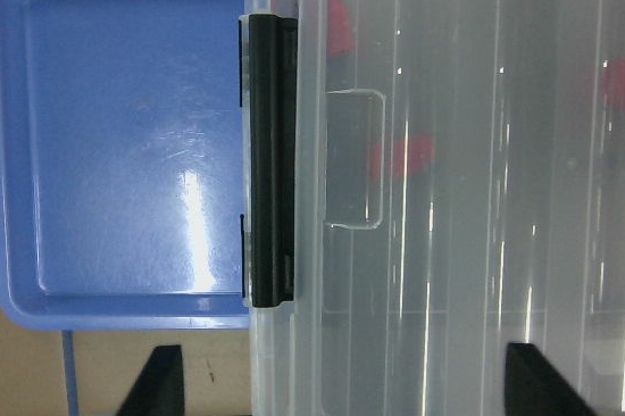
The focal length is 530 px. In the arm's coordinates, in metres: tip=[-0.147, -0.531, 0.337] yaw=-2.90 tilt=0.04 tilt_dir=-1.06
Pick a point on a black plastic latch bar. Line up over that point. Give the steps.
Black plastic latch bar: at (272, 33)
Spot straight below the gripper: (323, 197)
Gap right in the picture ~ -0.034 m
Gap up in the picture ~ 0.123 m
Picture right, in the arm's axes = (cos(yaw), sin(yaw)) = (cos(-2.90), sin(-2.90)) = (-0.971, -0.239)
Picture up, in the arm's axes = (-sin(yaw), cos(yaw)) = (0.239, -0.971)
Move = gap right * picture right + gap up * picture up = -0.034 * (-0.971, -0.239) + 0.123 * (0.239, -0.971) = (0.062, -0.111) m
Target = tip + move = (-0.147, -0.531) + (0.062, -0.111) = (-0.085, -0.642) m
Length of the move = sqrt(0.062**2 + (-0.111)**2) = 0.127 m
Lined up to begin with (within 0.02 m)? 0.127 >= 0.02, so no
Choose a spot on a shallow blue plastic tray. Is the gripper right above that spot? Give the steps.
Shallow blue plastic tray: at (115, 146)
Spot straight below the gripper: (323, 197)
Gap right in the picture ~ -0.194 m
Gap up in the picture ~ 0.050 m
Picture right, in the arm's axes = (cos(yaw), sin(yaw)) = (cos(-2.90), sin(-2.90)) = (-0.971, -0.239)
Picture up, in the arm's axes = (-sin(yaw), cos(yaw)) = (0.239, -0.971)
Move = gap right * picture right + gap up * picture up = -0.194 * (-0.971, -0.239) + 0.050 * (0.239, -0.971) = (0.200, -0.002) m
Target = tip + move = (-0.147, -0.531) + (0.200, -0.002) = (0.053, -0.533) m
Length of the move = sqrt(0.200**2 + (-0.002)**2) = 0.200 m
Lined up (within 0.02 m)? 0.200 >= 0.02, so no
